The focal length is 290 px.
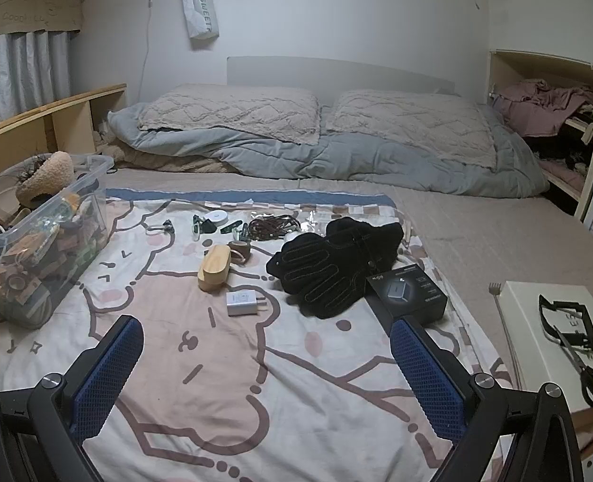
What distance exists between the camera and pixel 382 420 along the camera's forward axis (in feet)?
0.944

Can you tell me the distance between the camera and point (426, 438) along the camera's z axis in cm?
26.3

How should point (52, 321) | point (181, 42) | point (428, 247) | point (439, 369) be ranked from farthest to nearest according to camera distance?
point (181, 42)
point (428, 247)
point (52, 321)
point (439, 369)

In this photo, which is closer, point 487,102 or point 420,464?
point 420,464

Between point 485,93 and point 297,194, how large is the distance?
1.332 meters

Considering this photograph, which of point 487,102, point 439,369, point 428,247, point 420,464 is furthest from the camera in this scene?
point 487,102

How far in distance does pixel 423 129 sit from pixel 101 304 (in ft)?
3.608

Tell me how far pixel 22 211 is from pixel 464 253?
0.974 metres

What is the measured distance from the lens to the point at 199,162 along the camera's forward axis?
3.156 ft

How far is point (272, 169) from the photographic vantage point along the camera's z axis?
94.0 centimetres

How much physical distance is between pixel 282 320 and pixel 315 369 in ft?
0.323

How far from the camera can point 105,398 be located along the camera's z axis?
6.8cm

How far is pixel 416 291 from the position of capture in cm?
41.6

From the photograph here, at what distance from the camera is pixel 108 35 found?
3.287ft

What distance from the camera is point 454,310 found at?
0.426m

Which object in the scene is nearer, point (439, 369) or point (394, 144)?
point (439, 369)

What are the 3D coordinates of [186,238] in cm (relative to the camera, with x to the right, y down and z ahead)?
(-23.9, -0.5, 60.7)

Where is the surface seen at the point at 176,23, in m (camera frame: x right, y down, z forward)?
(-0.552, -1.052, 1.031)

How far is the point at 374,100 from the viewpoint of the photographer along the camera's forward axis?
3.311 ft

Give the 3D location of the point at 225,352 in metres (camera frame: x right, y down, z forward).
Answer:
(-0.094, 0.151, 0.368)

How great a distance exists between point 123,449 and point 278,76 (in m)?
1.426

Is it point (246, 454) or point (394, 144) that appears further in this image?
point (394, 144)

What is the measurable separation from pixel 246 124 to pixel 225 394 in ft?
2.808
